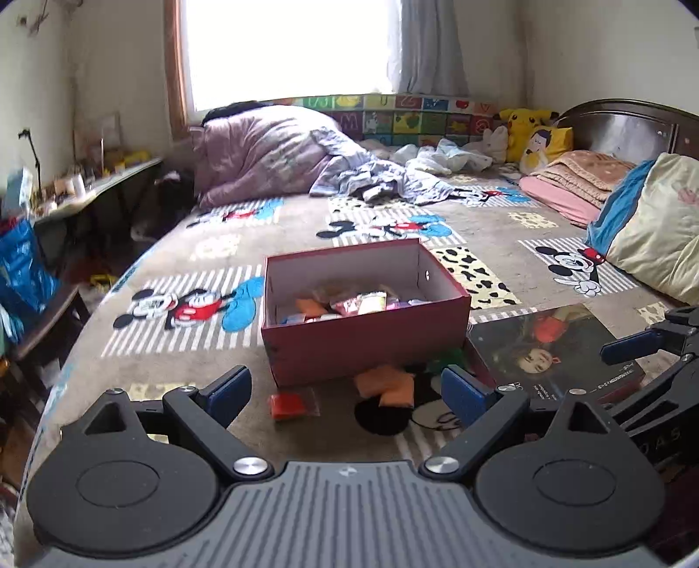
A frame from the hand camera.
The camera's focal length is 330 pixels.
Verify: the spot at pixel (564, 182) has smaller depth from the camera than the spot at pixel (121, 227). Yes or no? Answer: yes
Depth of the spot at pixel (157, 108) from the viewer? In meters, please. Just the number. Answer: 1.47
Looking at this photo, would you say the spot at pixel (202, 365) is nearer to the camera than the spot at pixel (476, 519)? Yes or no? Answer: no
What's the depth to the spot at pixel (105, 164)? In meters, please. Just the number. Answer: 1.43
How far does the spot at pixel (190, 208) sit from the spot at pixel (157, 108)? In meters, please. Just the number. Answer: 0.73
